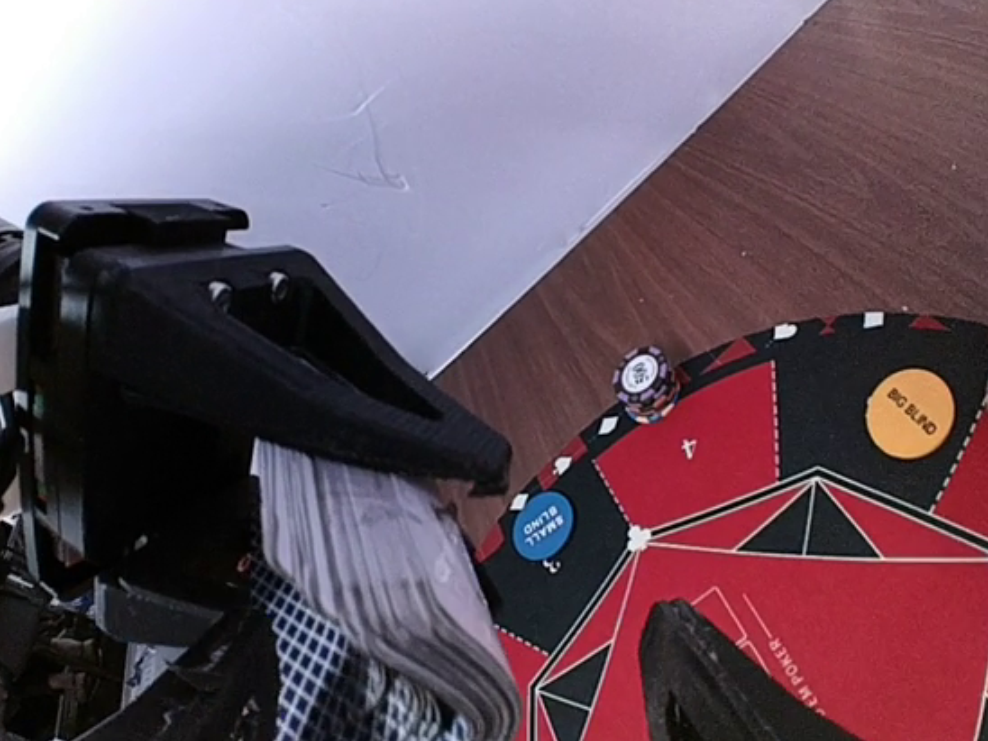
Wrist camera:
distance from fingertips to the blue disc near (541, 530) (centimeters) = 31
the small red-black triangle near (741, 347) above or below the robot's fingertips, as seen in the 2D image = above
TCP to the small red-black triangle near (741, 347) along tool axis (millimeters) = 253
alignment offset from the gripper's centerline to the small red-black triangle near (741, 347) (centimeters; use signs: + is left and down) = -18, 7
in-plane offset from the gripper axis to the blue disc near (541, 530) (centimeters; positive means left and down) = -6, 20
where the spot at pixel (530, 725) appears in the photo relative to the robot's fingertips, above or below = below
